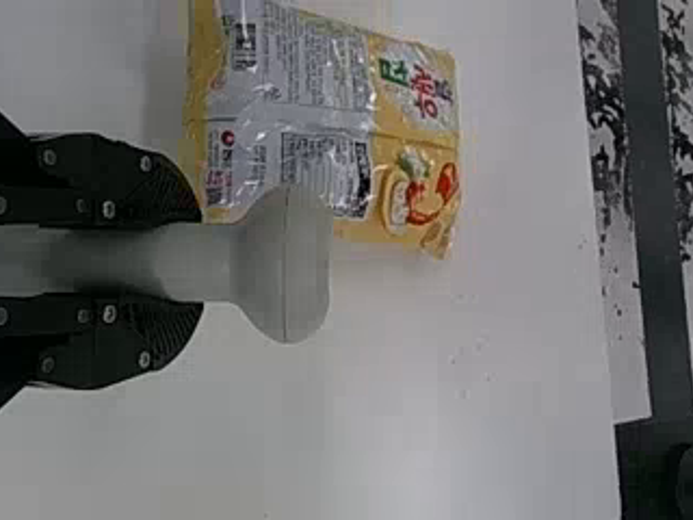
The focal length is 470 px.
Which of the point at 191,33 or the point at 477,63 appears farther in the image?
the point at 477,63

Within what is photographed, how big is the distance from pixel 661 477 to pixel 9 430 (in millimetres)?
2200

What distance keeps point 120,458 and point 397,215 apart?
0.796 ft

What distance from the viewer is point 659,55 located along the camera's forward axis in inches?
83.39

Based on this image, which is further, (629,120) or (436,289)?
(629,120)

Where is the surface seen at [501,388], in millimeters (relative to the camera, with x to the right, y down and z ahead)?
(148, 123, 448)

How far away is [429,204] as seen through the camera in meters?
0.358

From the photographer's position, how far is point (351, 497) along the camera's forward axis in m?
0.365

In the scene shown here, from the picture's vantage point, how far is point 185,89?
338mm

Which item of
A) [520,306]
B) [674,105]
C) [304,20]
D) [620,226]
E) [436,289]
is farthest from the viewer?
[674,105]

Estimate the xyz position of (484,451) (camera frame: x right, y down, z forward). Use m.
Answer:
(0.126, 0.176, 0.430)

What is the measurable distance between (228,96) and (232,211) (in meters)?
0.076

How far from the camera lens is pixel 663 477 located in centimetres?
179.5

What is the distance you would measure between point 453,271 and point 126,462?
0.301 metres

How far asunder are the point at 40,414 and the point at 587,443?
50.2 centimetres

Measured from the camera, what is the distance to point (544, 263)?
0.495 meters

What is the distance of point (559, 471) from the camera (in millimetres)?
473

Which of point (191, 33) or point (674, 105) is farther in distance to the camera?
point (674, 105)

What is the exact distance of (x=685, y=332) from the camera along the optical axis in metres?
1.970

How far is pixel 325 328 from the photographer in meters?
0.370

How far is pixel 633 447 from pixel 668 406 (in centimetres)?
28.0

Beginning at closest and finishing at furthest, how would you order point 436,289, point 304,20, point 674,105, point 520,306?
point 304,20 → point 436,289 → point 520,306 → point 674,105

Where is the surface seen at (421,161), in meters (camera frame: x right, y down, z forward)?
(0.056, -0.074, 0.352)
